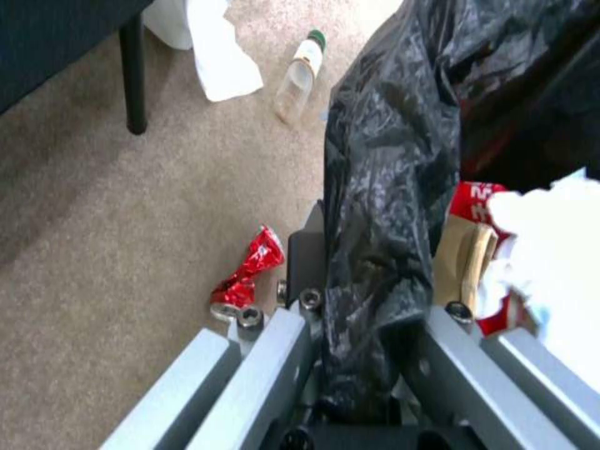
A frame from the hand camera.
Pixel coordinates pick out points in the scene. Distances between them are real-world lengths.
Question: How far off is the spot at pixel <209, 27> from the spot at pixel <108, 147>? Use a full sentence.
Answer: Measured point to point, the spot at pixel <108, 147> and the spot at pixel <209, 27> are 202 millimetres apart.

Question: How far off is the spot at pixel <206, 19> from the spot at pixel <42, 187>? Use a full sentence.
Answer: Measured point to point, the spot at pixel <42, 187> and the spot at pixel <206, 19> are 284 millimetres apart.

Question: How far off is the spot at pixel <14, 319> from the spot at pixel <84, 366>? Use a full sentence.
Answer: Measured point to point, the spot at pixel <84, 366> and the spot at pixel <14, 319> are 83 millimetres apart.

Question: Less than 1000 millimetres from the camera: is that where the spot at pixel <209, 27> is? Write 1 for yes and 0 for no.
Answer: 1

Question: Range to the spot at pixel <42, 187>? Use a full sentence.
Answer: The depth at the spot at pixel <42, 187> is 395 millimetres.

